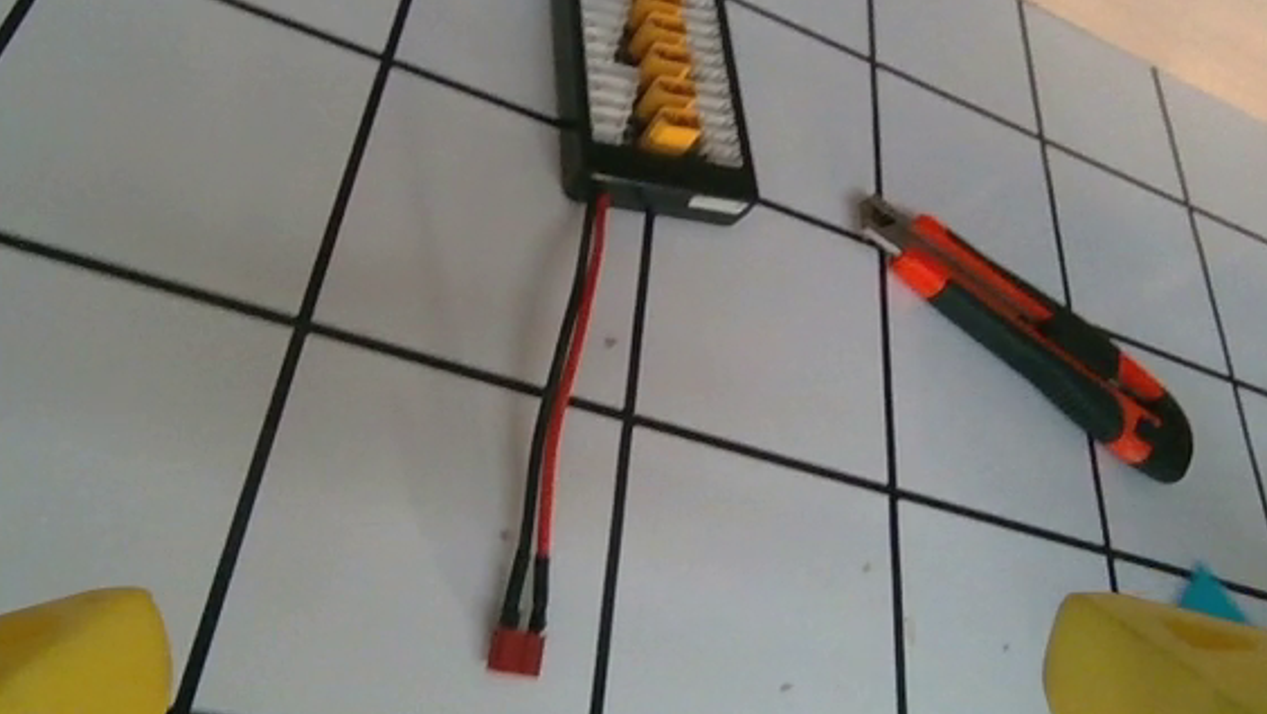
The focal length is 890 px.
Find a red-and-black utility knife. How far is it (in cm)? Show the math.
Position in the image: (1103, 390)
Edge pixels: (870, 199), (1190, 459)
Size in the image = √((1190 − 870)² + (459 − 199)²) = 412 px
Physical size ≈ 16.2 cm
Distance from the camera = focal length × physical size ÷ size in the image = 890 × 16.2 ÷ 412 = 35.0 cm
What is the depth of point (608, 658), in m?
0.240
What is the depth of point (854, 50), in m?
0.398
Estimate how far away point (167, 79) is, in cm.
26.1
